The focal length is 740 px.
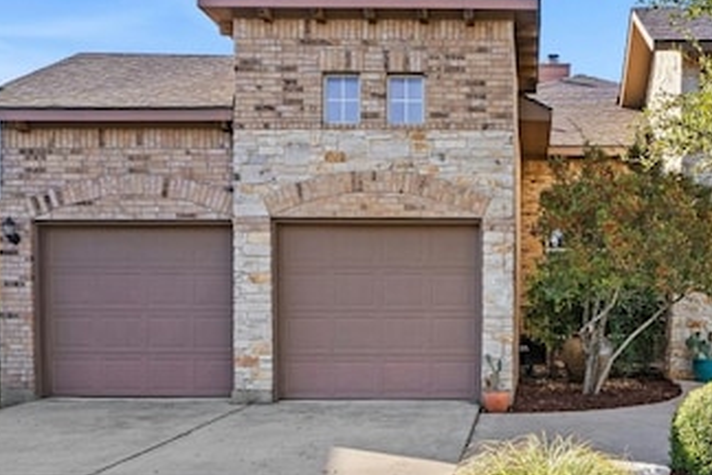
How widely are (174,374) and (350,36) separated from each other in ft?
17.2

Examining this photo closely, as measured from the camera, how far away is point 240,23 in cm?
1045

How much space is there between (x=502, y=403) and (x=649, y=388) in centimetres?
279

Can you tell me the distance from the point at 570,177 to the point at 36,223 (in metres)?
7.44

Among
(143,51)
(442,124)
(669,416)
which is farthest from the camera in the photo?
(143,51)

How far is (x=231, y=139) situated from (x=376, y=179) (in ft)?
6.89

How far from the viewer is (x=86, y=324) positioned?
1123cm

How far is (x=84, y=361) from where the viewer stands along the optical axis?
1123 centimetres

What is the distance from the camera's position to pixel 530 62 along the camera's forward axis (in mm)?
11320

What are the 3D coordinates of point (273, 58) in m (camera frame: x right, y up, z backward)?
(-1.02, 2.35, -10.48)

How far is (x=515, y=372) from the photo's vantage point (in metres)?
9.73

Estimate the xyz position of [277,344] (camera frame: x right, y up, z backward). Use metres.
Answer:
(-1.02, -1.48, -10.46)

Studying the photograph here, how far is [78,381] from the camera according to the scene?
11231 millimetres

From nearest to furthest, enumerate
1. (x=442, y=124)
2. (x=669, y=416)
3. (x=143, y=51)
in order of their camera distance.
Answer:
(x=669, y=416) < (x=442, y=124) < (x=143, y=51)

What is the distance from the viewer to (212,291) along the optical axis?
35.8ft

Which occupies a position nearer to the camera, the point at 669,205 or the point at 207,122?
the point at 669,205

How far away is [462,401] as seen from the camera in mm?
9887

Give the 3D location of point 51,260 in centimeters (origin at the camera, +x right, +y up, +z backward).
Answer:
(-416, -37, -1138)

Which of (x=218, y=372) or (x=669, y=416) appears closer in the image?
(x=669, y=416)

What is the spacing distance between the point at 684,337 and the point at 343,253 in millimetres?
5536

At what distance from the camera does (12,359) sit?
11204mm

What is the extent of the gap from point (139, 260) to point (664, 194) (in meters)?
7.26
